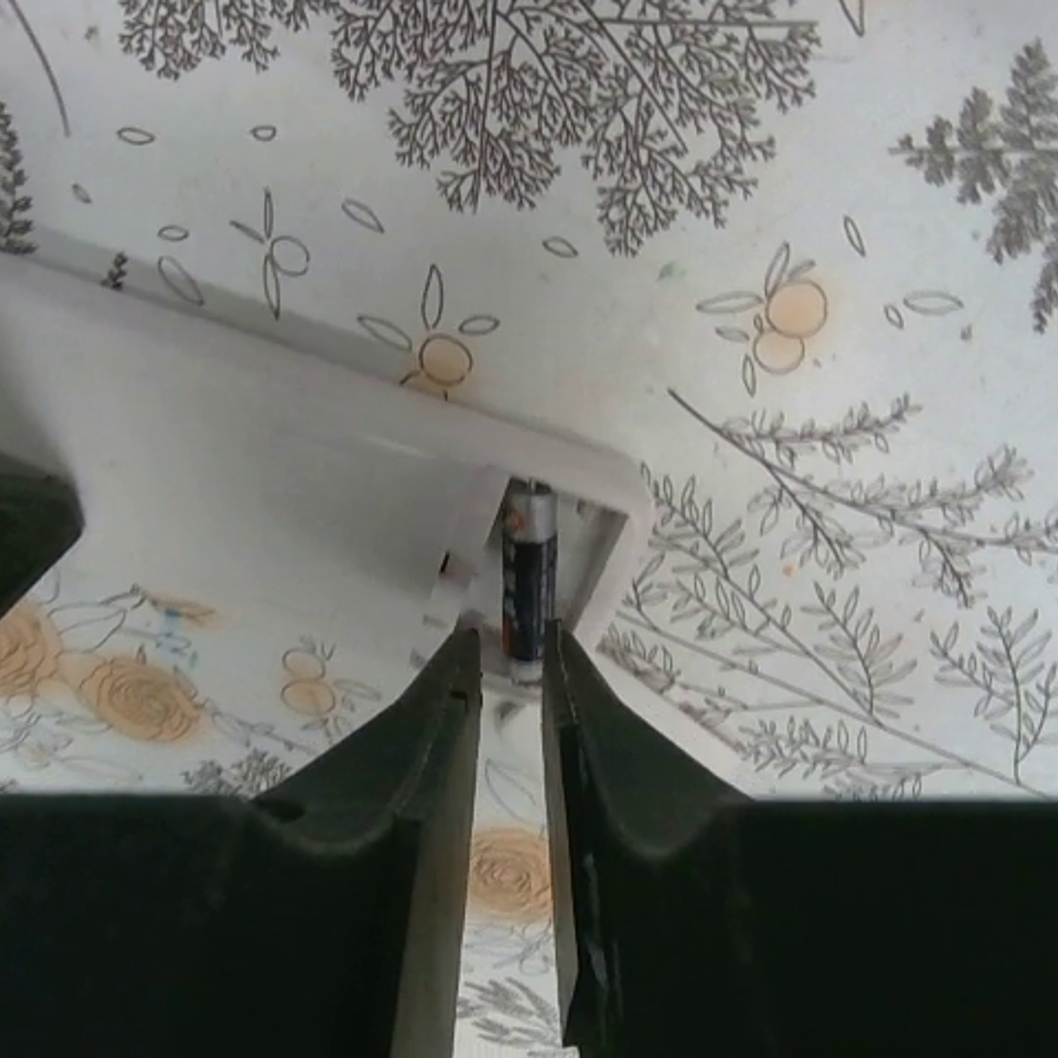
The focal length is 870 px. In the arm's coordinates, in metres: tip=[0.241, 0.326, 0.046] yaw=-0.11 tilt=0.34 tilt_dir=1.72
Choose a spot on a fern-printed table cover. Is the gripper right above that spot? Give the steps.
Fern-printed table cover: pixel (867, 265)
Going straight down, the gripper lands at: (520, 591)
Gap right in the image ~ 0.056 m
Gap up in the image ~ 0.058 m
Image right, in the arm's axes = (cos(yaw), sin(yaw)) = (cos(-0.11), sin(-0.11)) = (0.994, -0.110)
Image up, in the arm's axes = (-sin(yaw), cos(yaw)) = (0.110, 0.994)
Move = gap right * image right + gap up * image up = 0.056 * (0.994, -0.110) + 0.058 * (0.110, 0.994) = (0.062, 0.051) m
Goal = tip + move = (0.241, 0.326) + (0.062, 0.051) = (0.303, 0.377) m
Distance to move = sqrt(0.062**2 + 0.051**2) = 0.080 m
Lined up (within 0.02 m)? 0.080 >= 0.02, so no
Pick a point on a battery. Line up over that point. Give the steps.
Battery: pixel (530, 508)
Going straight down, the gripper lands at: (520, 591)
Gap right in the image ~ 0.002 m
Gap up in the image ~ 0.017 m
Image right, in the arm's axes = (cos(yaw), sin(yaw)) = (cos(-0.11), sin(-0.11)) = (0.994, -0.110)
Image up, in the arm's axes = (-sin(yaw), cos(yaw)) = (0.110, 0.994)
Move = gap right * image right + gap up * image up = 0.002 * (0.994, -0.110) + 0.017 * (0.110, 0.994) = (0.004, 0.017) m
Goal = tip + move = (0.241, 0.326) + (0.004, 0.017) = (0.245, 0.343) m
Distance to move = sqrt(0.004**2 + 0.017**2) = 0.017 m
Lined up before moving (within 0.02 m)? 0.017 < 0.02, so yes
